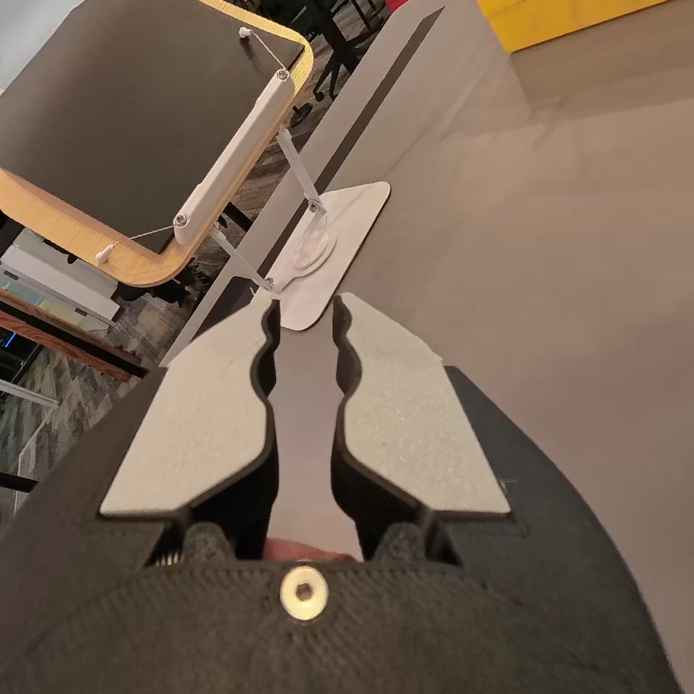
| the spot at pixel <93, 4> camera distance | 0.429 metres. |
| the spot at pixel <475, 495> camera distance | 0.068 metres. |
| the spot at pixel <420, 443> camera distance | 0.076 metres. |
